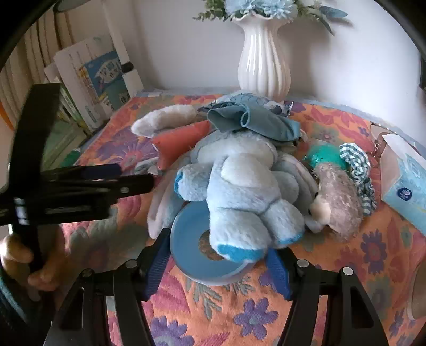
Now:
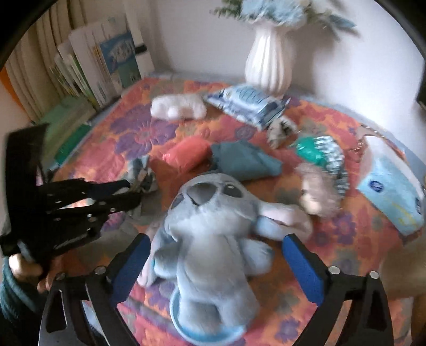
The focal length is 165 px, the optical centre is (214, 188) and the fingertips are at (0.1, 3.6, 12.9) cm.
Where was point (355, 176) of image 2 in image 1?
[378, 185]
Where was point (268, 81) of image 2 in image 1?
[265, 85]
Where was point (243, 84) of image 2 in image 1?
[238, 91]
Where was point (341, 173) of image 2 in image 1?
[368, 184]
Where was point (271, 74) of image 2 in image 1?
[268, 76]
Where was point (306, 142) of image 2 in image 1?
[321, 151]
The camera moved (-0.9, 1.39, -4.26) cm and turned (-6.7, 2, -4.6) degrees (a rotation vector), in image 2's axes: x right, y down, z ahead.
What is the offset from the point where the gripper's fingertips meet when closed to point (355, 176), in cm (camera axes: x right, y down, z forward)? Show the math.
Same point in image 1: (378, 185)
Lens distortion: too large to triangulate
Depth by eye: about 17.2 cm
Right of the camera: about 20.3 cm
Down from the camera: about -1.8 cm
Offset = (right, down, depth) - fingertips = (20.3, -1.8, 17.2) - (0.1, 3.6, 12.9) = (20.2, -5.4, 4.3) cm
Is that point where the fingertips would close? no
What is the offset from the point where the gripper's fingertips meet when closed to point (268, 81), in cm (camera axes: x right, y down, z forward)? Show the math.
Same point in image 1: (265, 85)
Lens distortion: too large to triangulate
Depth by eye: about 23.3 cm
Right of the camera: about 9.4 cm
Down from the camera: about -18.9 cm
Offset = (right, down, depth) - fingertips = (9.4, -18.9, 23.3) - (0.1, 3.6, 12.9) = (9.3, -22.5, 10.4) cm
Is that point where the fingertips would close? no
